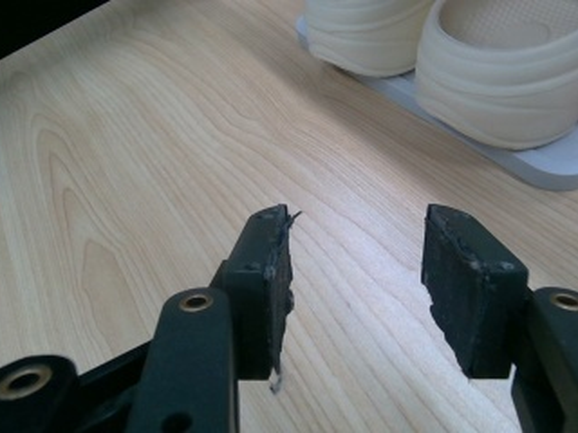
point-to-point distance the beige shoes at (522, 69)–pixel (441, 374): 13.1 cm
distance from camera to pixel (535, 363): 6.5 cm
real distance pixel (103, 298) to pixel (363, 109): 19.0 cm
